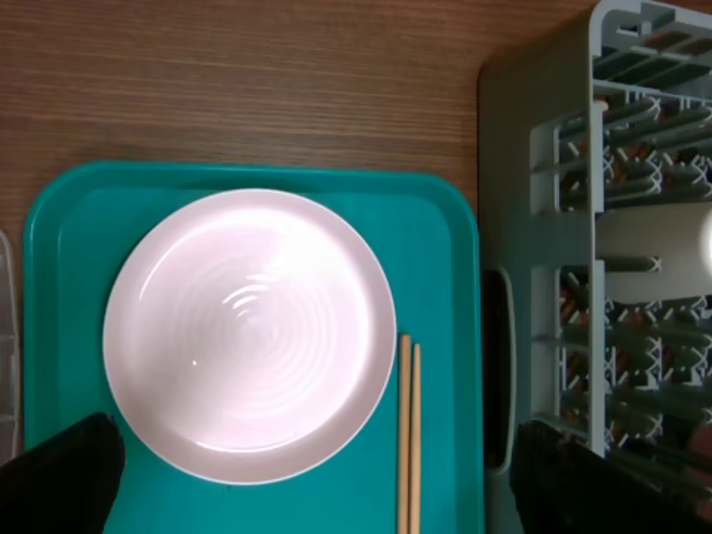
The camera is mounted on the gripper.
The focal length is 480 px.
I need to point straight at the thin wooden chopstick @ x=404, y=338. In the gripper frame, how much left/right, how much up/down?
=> 0.062 m right / 0.128 m down
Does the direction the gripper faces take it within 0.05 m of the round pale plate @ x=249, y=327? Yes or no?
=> no
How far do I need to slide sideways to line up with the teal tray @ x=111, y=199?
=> 0.128 m left
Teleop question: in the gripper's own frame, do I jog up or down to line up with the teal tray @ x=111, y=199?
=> down
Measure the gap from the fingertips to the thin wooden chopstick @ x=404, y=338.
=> 0.263 m
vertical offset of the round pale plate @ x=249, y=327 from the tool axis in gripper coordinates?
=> 0.103 m down
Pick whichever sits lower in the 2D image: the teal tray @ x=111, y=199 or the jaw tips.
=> the jaw tips
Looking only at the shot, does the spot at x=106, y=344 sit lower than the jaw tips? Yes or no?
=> no
